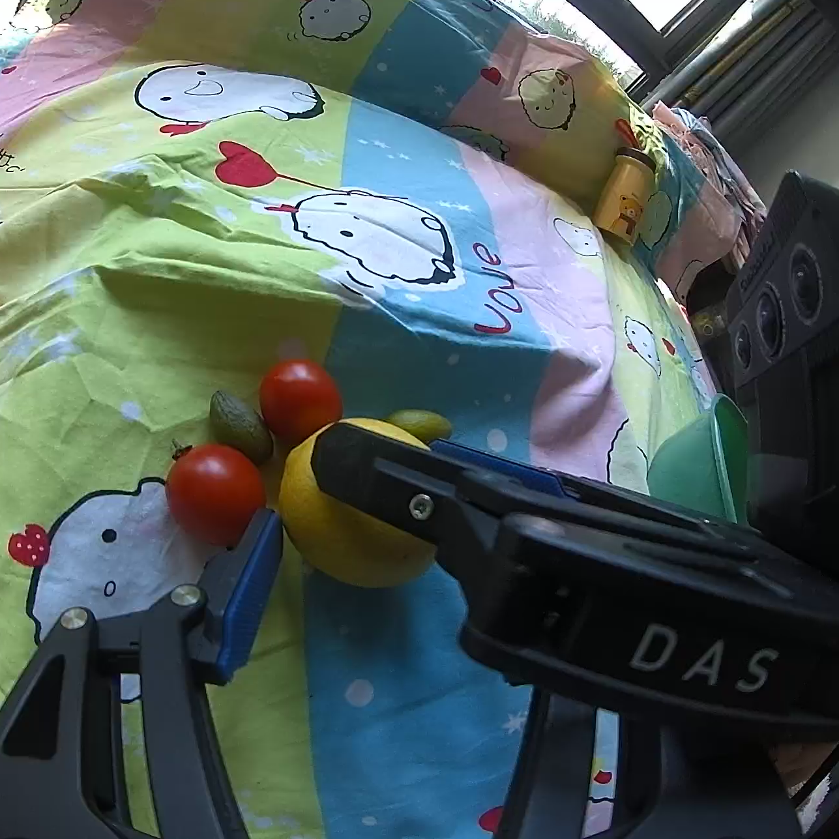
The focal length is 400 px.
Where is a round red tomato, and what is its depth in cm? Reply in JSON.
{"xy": [215, 490], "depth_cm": 11.1}
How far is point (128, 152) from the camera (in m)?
0.170
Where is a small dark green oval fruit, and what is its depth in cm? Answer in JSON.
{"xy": [236, 425], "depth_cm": 13.1}
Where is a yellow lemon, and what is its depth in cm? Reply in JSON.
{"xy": [345, 543], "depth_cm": 10.6}
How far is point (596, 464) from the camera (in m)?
0.204
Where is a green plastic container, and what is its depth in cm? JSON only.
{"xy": [697, 469], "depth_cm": 18.8}
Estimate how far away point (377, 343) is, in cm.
16.4
